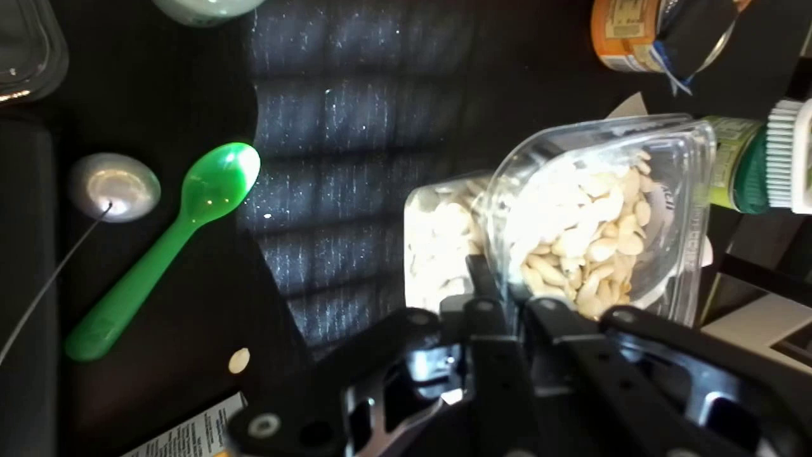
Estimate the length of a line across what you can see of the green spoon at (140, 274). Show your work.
Actual size ~ 15.6 cm
Opposite edges: (72, 357), (248, 145)
Size in pixels = sqrt((248 - 72)**2 + (357 - 145)**2) = 276 px
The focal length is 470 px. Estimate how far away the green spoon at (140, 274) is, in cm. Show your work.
Depth = focal length * actual size / size in pixels = 470 * 15.6 / 276 = 26.6 cm
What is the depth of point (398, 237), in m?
0.354
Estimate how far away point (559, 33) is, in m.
0.356
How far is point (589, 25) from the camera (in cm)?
36.6
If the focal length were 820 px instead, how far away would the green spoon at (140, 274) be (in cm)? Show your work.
Depth = focal length * actual size / size in pixels = 820 * 15.6 / 276 = 46.3 cm
